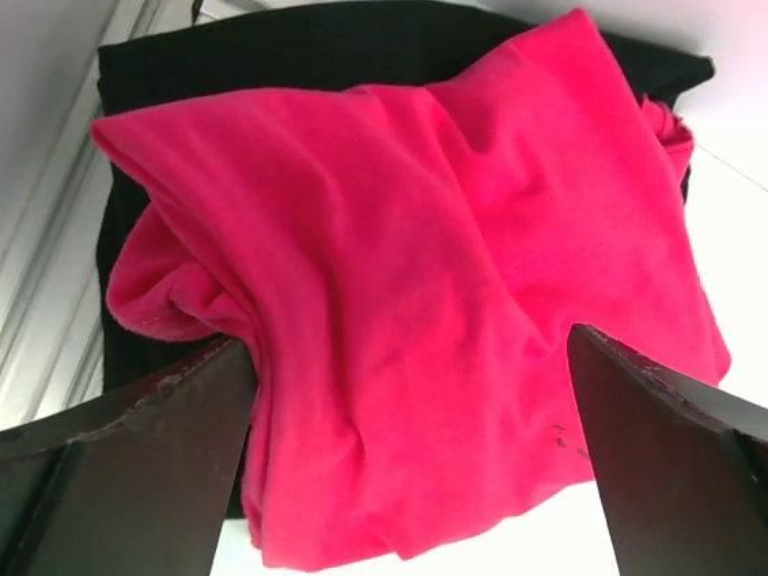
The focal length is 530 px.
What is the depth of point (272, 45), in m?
0.214
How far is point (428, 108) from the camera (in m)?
0.195
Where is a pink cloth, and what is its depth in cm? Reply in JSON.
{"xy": [404, 247], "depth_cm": 17.6}
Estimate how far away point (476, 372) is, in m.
0.181
